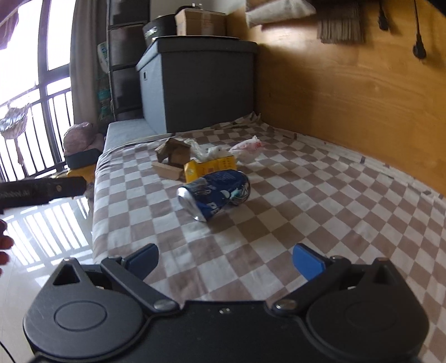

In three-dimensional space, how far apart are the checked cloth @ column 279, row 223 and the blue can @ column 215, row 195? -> 10.3 centimetres.
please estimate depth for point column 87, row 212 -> 125.3 centimetres.
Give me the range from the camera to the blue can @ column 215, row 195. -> 28.8 centimetres.
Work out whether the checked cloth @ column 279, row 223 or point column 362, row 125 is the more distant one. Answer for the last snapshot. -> Point column 362, row 125.
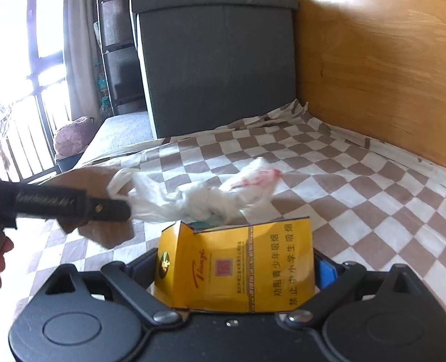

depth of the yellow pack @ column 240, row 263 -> 10.8 centimetres.
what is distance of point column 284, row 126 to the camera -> 50.2 centimetres.
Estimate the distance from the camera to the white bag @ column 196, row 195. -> 18.9 centimetres.
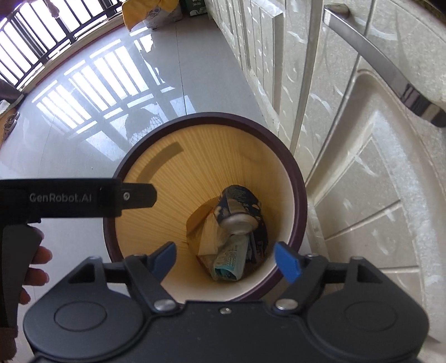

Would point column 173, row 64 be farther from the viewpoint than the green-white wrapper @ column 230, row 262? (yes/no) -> Yes.
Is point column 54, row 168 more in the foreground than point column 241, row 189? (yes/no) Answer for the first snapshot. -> No.
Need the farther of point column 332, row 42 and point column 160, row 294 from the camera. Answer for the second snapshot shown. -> Point column 332, row 42.
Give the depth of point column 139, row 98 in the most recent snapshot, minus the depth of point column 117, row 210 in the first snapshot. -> 35.5 centimetres.
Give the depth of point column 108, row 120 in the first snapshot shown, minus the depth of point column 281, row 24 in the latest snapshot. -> 127.2 centimetres.
